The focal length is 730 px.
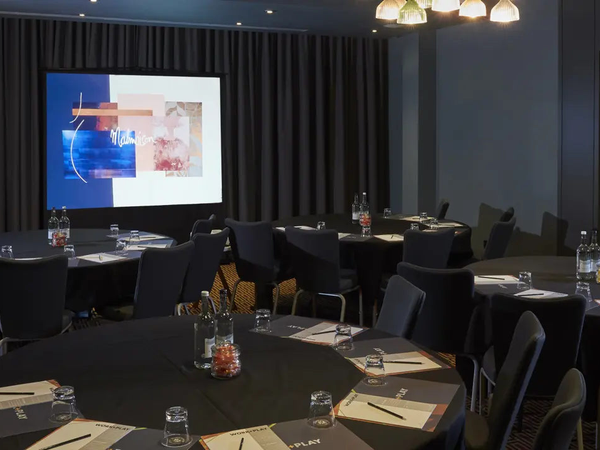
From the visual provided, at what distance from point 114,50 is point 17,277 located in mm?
4830

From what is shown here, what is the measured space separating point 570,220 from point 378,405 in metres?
5.42

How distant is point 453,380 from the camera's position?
219cm

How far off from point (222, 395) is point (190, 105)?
6705mm

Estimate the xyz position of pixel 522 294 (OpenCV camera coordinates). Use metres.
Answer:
(1.08, 0.33, 3.56)

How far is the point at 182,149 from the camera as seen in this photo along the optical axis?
8394 millimetres

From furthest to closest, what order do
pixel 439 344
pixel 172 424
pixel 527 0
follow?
1. pixel 527 0
2. pixel 439 344
3. pixel 172 424

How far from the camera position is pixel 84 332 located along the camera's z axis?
2.75m

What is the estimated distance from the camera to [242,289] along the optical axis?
735cm

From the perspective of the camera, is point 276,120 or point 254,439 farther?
point 276,120

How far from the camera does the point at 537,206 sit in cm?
734

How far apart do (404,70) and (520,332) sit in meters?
6.80

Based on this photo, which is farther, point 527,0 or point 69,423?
point 527,0

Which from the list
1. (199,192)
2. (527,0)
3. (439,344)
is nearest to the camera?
(439,344)

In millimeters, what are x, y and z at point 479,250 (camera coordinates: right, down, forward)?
(2009, 291, 8238)

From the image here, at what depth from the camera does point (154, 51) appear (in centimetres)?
827

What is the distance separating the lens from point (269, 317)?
2870 mm

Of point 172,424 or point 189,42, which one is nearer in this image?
point 172,424

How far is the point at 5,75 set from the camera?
25.0 ft

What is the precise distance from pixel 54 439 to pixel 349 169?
7.81m

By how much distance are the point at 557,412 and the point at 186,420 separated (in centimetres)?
83

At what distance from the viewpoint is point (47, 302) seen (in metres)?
3.91

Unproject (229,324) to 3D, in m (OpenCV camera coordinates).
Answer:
(-0.22, 0.31, 2.30)
